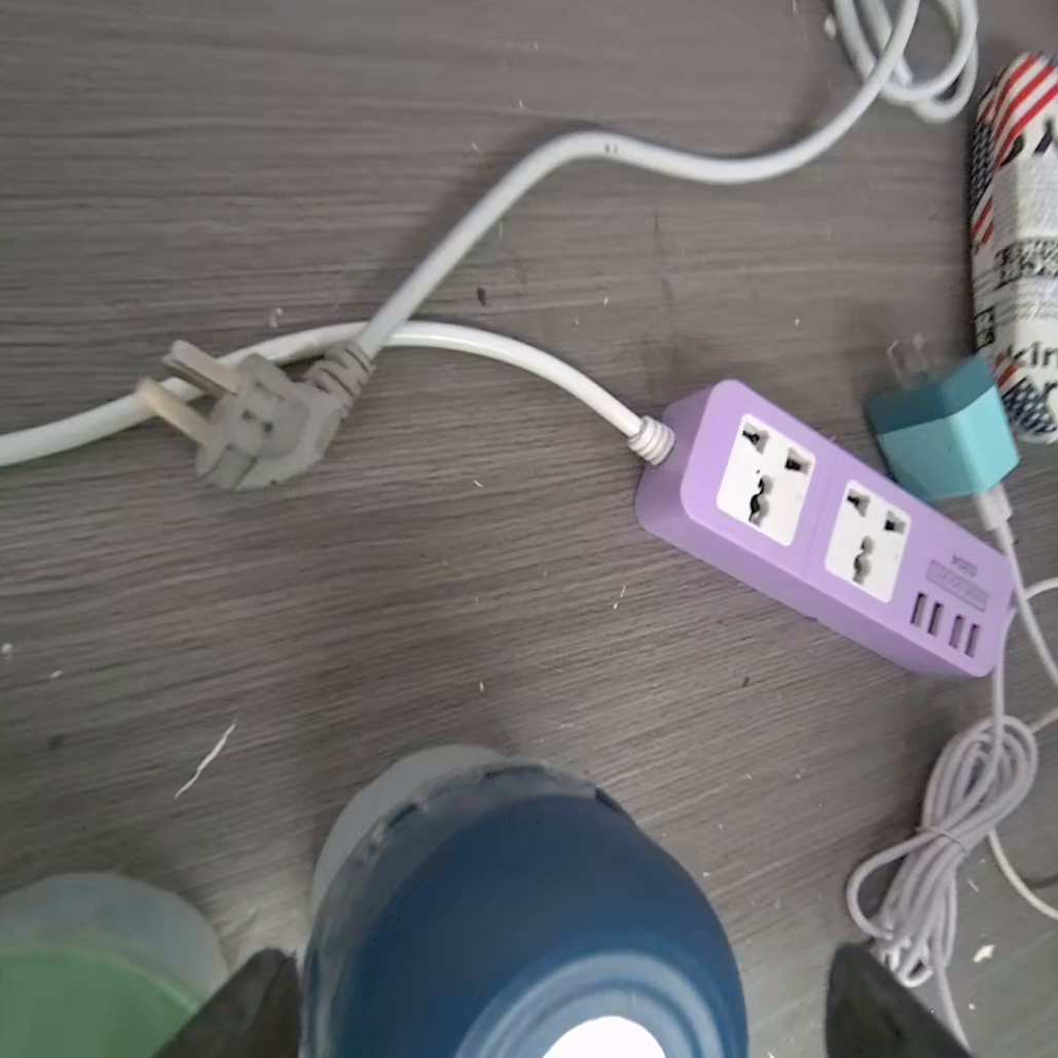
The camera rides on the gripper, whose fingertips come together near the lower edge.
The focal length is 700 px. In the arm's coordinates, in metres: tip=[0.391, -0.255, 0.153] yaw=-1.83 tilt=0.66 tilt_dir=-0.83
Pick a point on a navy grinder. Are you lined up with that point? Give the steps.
Navy grinder: at (524, 1003)
Spot straight below the gripper: (499, 937)
Error right in the image ≈ 0.004 m
Error up in the image ≈ -0.009 m
Image right, in the arm's axes = (cos(yaw), sin(yaw)) = (cos(-1.83), sin(-1.83)) = (-0.256, -0.967)
Image up, in the arm's axes = (-sin(yaw), cos(yaw)) = (0.967, -0.256)
Move = error right × image right + error up × image up = 0.004 × (-0.256, -0.967) + (-0.009) × (0.967, -0.256) = (-0.010, -0.002) m
Target = tip + move = (0.391, -0.255) + (-0.010, -0.002) = (0.381, -0.257) m
Length of the move = √((-0.010)² + (-0.002)²) = 0.010 m
Lined up (within 0.02 m)? 0.010 < 0.02, so yes
